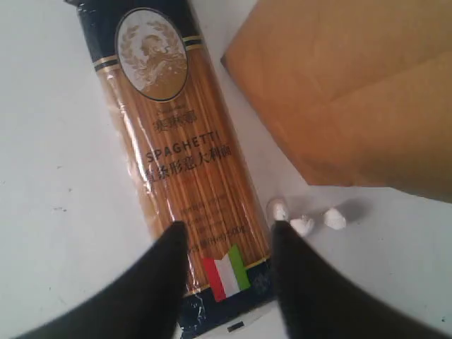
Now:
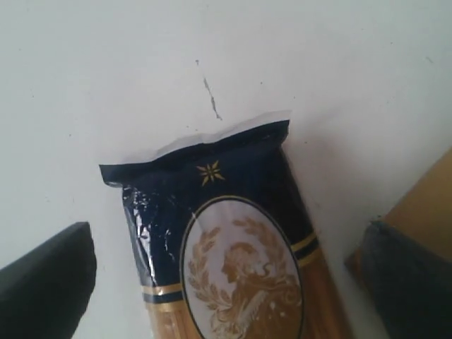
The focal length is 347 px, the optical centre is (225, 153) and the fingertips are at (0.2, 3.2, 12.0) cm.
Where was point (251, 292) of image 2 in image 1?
[157, 61]
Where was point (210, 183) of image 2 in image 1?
[133, 0]
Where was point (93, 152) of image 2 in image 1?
out of view
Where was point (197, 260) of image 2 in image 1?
[125, 43]
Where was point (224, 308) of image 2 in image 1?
[142, 68]
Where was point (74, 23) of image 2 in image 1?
out of view
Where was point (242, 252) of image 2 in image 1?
[152, 40]
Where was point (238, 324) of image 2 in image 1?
[150, 76]
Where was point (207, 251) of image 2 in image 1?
[131, 38]
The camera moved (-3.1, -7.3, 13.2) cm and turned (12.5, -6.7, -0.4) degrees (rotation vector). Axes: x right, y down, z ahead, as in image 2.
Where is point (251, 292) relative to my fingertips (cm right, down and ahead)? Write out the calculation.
Match in image 1: (157, 61)
Lens distortion: small
Corrected for the turn = (157, 61) rotated by (-12.5, 6.7, 0.4) degrees = (200, 139)
Disparity in y = 139 - 292 = -153 px
Pixels from centre = 139 - 153 = -14 px
Depth = (focal length × move down - pixels from centre × move ahead) / disparity = (347 × (-7.3) - (-14) × 13.2) / (-153) = (-2533.1 - (-184.8)) / (-153) = -2348.3 / (-153) = 15.3 cm
Right of the camera = (x - centre x) × depth / focal length = (251 - 225) × 15.3 / 347 = 1.1 cm
Down from the camera = (y - centre y) × depth / focal length = (292 - 153) × 15.3 / 347 = 6.1 cm
Offset = (right, down, depth) - fingertips = (1.1, 6.1, 15.3) - (0.2, 3.2, 12.0) = (0.9, 2.9, 3.3) cm
If I closed now, would that point be between the fingertips? no
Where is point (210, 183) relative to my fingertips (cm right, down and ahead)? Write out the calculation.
Match in image 1: (133, 0)
Lens distortion: small
Corrected for the turn = (133, 0) rotated by (-12.5, 6.7, 0.4) degrees = (181, 86)
Disparity in y = 86 - 183 = -97 px
Pixels from centre = 86 - 153 = -67 px
Depth = (focal length × move down - pixels from centre × move ahead) / disparity = (347 × (-7.3) - (-67) × 13.2) / (-97) = (-2533.1 - (-884.4)) / (-97) = -1648.7 / (-97) = 17.0 cm
Right of the camera = (x - centre x) × depth / focal length = (210 - 225) × 17.0 / 347 = -0.7 cm
Down from the camera = (y - centre y) × depth / focal length = (183 - 153) × 17.0 / 347 = 1.5 cm
Offset = (right, down, depth) - fingertips = (-0.7, 1.5, 17.0) - (0.2, 3.2, 12.0) = (-0.9, -1.7, 5.0) cm
If I closed now, would that point be between the fingertips? no
